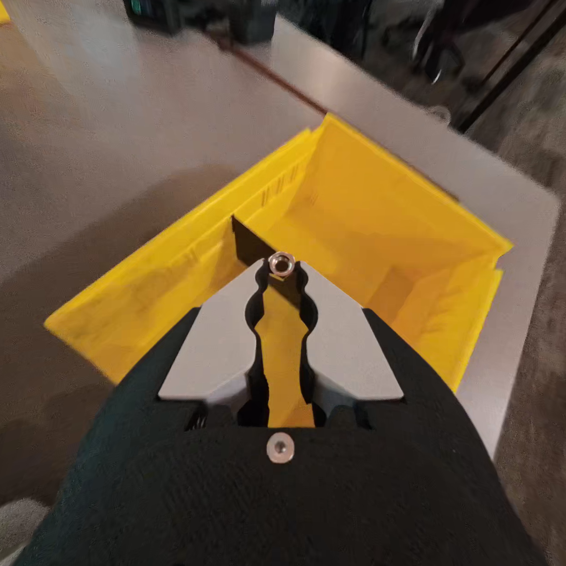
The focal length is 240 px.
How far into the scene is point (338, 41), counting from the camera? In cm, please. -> 156 cm.
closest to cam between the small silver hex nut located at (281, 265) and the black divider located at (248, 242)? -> The small silver hex nut.
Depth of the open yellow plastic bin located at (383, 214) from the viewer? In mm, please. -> 267 mm.
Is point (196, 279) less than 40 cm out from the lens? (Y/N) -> Y.
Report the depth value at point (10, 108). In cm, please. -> 29 cm.
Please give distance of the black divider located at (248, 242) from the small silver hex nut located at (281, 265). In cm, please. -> 9 cm.
